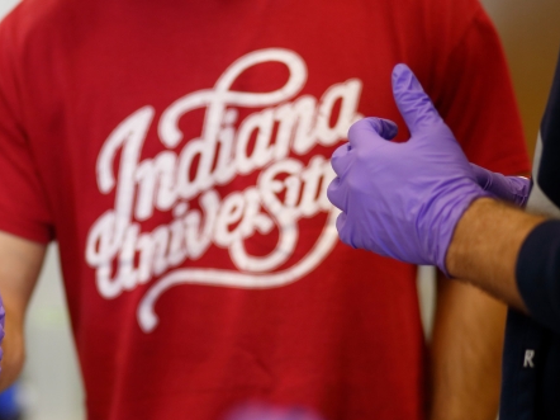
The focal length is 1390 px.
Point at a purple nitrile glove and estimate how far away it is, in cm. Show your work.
Pixel: (402, 180)
Opposite edges: (399, 259), (404, 66)
Apparent size = √((404 − 399)² + (259 − 66)²) = 193 px
True size ≈ 15.7 cm
Distance = focal length × true size ÷ apparent size = 1390 × 15.7 ÷ 193 = 113.1 cm
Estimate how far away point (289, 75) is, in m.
1.475
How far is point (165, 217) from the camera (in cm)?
148.9
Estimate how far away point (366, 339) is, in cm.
149.1
